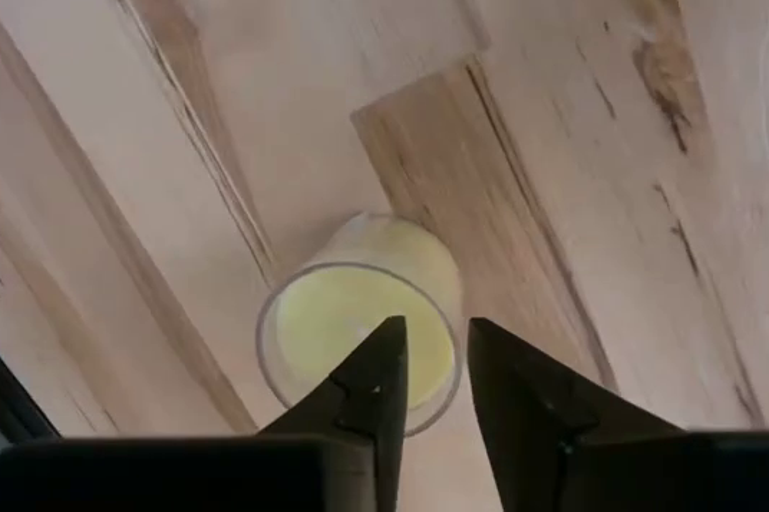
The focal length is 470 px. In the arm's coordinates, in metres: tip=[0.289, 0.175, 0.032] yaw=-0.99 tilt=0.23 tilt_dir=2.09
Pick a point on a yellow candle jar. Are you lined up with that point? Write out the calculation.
Yellow candle jar: at (349, 319)
Where the gripper would land: (448, 324)
Gap right in the picture ≈ -0.026 m
Gap up in the picture ≈ -0.001 m
Picture right, in the arm's axes = (cos(yaw), sin(yaw)) = (cos(-0.99), sin(-0.99)) = (0.549, -0.836)
Picture up, in the arm's axes = (-sin(yaw), cos(yaw)) = (0.836, 0.549)
Move = gap right * picture right + gap up * picture up = -0.026 * (0.549, -0.836) + (-0.001) * (0.836, 0.549) = (-0.015, 0.021) m
New position = tip + move = (0.289, 0.175) + (-0.015, 0.021) = (0.274, 0.196) m
Length of the move = sqrt((-0.015)^2 + 0.021^2) = 0.026 m
Lined up (within 0.02 m)? 0.026 >= 0.02, so no
